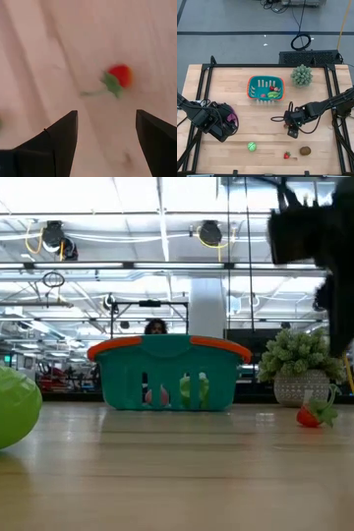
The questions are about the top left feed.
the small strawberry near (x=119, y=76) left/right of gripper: Right
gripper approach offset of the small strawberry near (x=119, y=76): 1.9 in
